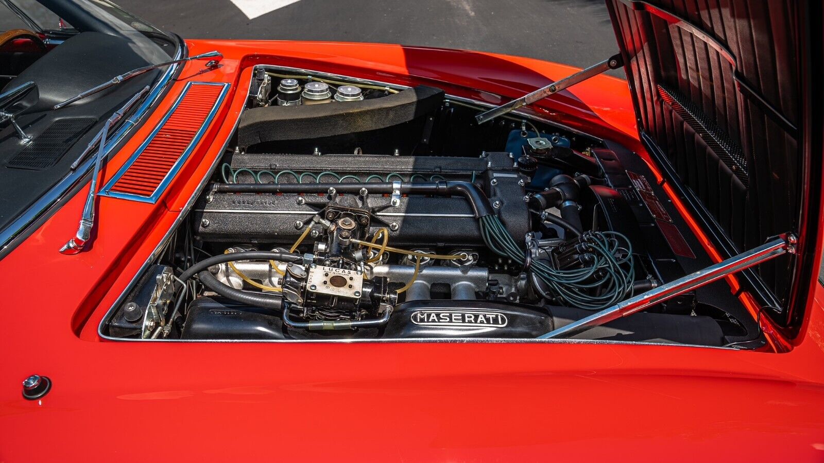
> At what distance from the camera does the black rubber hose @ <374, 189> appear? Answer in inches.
Approximately 59.1 inches.
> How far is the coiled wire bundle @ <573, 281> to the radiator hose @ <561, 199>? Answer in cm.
Approximately 30.2 centimeters.
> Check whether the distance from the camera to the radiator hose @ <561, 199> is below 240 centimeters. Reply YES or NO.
YES.
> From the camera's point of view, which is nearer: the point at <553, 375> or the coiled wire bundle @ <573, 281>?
The point at <553, 375>.
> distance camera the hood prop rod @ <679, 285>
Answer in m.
Approximately 1.172 meters.
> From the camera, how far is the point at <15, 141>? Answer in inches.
Approximately 54.0 inches.
